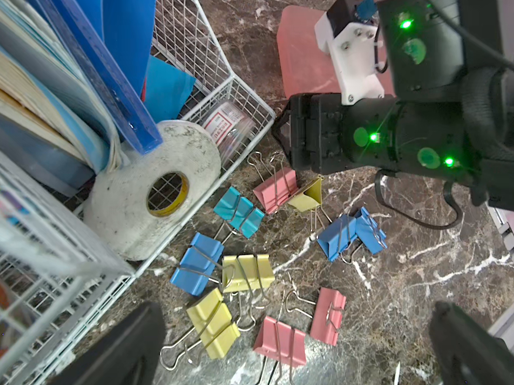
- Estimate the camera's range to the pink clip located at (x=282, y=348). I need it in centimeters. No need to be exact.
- 29 cm
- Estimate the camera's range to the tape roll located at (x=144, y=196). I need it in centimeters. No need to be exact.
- 23 cm
